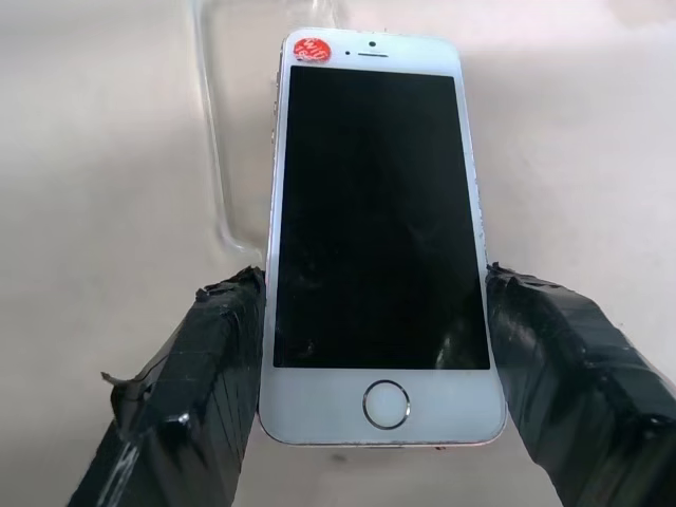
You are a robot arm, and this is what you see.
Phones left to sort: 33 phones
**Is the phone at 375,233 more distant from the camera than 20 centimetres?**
No.

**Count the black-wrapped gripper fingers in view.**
There are two black-wrapped gripper fingers.

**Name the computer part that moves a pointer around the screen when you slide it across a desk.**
The mouse

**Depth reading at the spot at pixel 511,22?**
18.0 centimetres.

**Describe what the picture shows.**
A white smartphone with a dark screen lies face up on a pale surface between two gripper fingers wrapped in shiny black material, with a clear plastic item partly behind it.

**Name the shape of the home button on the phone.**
Round

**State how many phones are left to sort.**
33 phones

